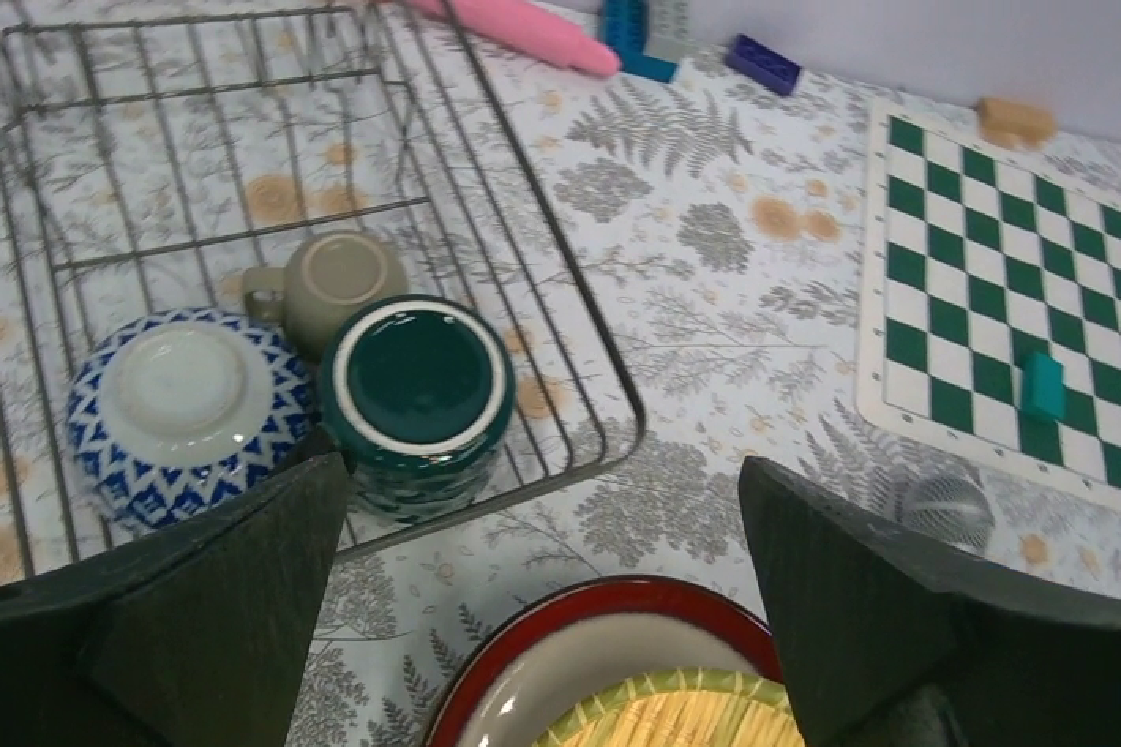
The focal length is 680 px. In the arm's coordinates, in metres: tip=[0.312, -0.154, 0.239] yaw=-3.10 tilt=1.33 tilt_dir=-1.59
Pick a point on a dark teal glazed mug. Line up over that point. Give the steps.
Dark teal glazed mug: at (416, 370)
Going straight down, the gripper lands at: (429, 606)
Error right in the picture ≈ -0.023 m
Error up in the picture ≈ 0.079 m
Picture right, in the arm's axes = (cos(yaw), sin(yaw)) = (cos(-3.10), sin(-3.10)) = (-0.999, -0.042)
Picture up, in the arm's axes = (-sin(yaw), cos(yaw)) = (0.042, -0.999)
Move = error right × picture right + error up × picture up = -0.023 × (-0.999, -0.042) + 0.079 × (0.042, -0.999) = (0.026, -0.078) m
Goal = tip + move = (0.312, -0.154) + (0.026, -0.078) = (0.338, -0.232) m
Distance to move = √(0.026² + (-0.078)²) = 0.082 m
Lined up already (within 0.02 m)? 0.082 ≥ 0.02, so no
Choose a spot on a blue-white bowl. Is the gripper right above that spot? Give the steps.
Blue-white bowl: at (191, 403)
Going straight down, the gripper lands at: (429, 606)
Error right in the picture ≈ -0.112 m
Error up in the picture ≈ 0.068 m
Picture right, in the arm's axes = (cos(yaw), sin(yaw)) = (cos(-3.10), sin(-3.10)) = (-0.999, -0.042)
Picture up, in the arm's axes = (-sin(yaw), cos(yaw)) = (0.042, -0.999)
Move = error right × picture right + error up × picture up = -0.112 × (-0.999, -0.042) + 0.068 × (0.042, -0.999) = (0.115, -0.063) m
Goal = tip + move = (0.312, -0.154) + (0.115, -0.063) = (0.427, -0.217) m
Distance to move = √(0.115² + (-0.063)²) = 0.131 m
Lined up (within 0.02 m)? 0.131 ≥ 0.02, so no
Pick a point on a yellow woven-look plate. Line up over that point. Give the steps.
Yellow woven-look plate: at (684, 711)
Going straight down, the gripper lands at: (429, 606)
Error right in the picture ≈ 0.100 m
Error up in the picture ≈ -0.048 m
Picture right, in the arm's axes = (cos(yaw), sin(yaw)) = (cos(-3.10), sin(-3.10)) = (-0.999, -0.042)
Picture up, in the arm's axes = (-sin(yaw), cos(yaw)) = (0.042, -0.999)
Move = error right × picture right + error up × picture up = 0.100 × (-0.999, -0.042) + (-0.048) × (0.042, -0.999) = (-0.102, 0.044) m
Goal = tip + move = (0.312, -0.154) + (-0.102, 0.044) = (0.210, -0.110) m
Distance to move = √((-0.102)² + 0.044²) = 0.111 m
Lined up already (within 0.02 m)? 0.111 ≥ 0.02, so no
